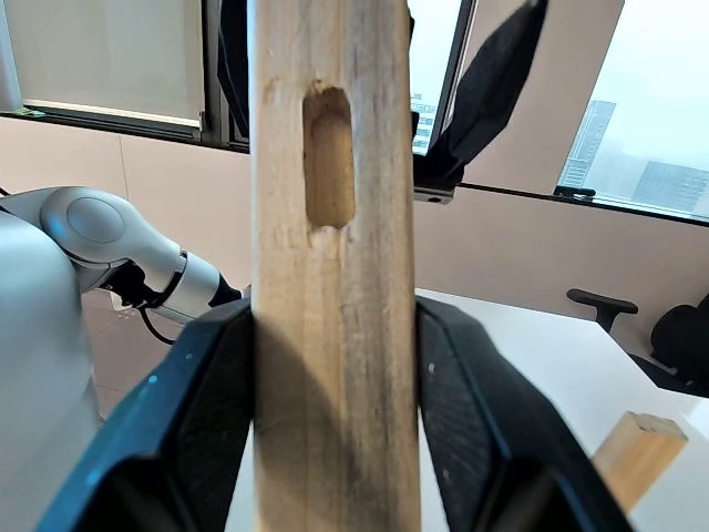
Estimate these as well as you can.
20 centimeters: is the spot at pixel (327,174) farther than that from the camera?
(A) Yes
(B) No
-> (B) No
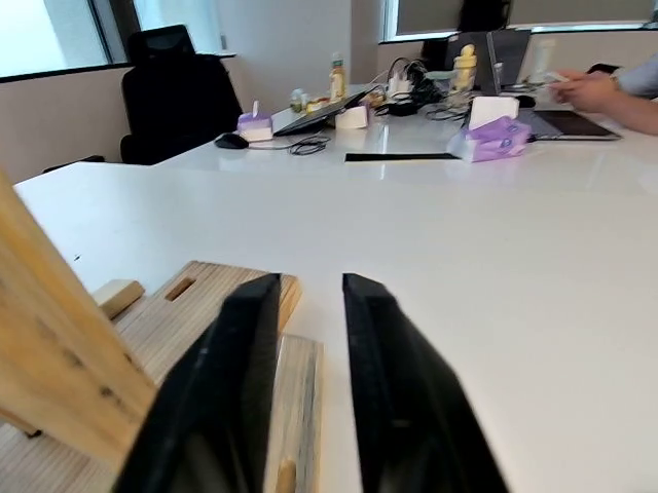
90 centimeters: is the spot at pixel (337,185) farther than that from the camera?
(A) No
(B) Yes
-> (A) No
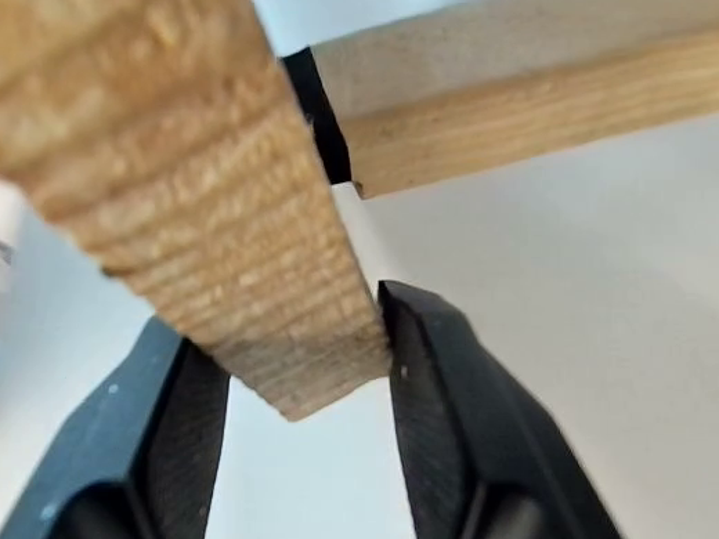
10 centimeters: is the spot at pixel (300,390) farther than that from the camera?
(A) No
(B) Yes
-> (A) No
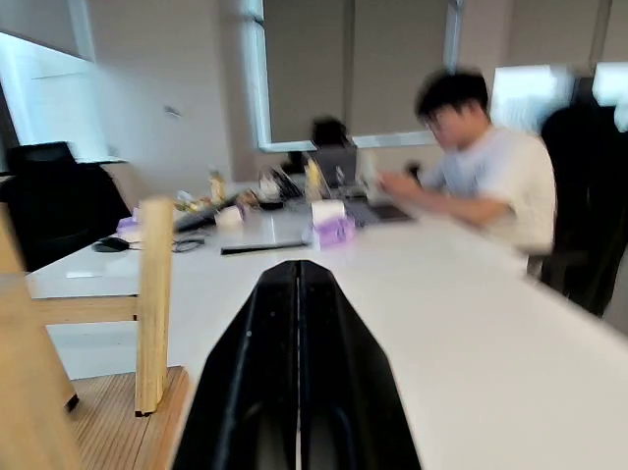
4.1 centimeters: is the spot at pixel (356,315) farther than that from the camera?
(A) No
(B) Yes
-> (B) Yes
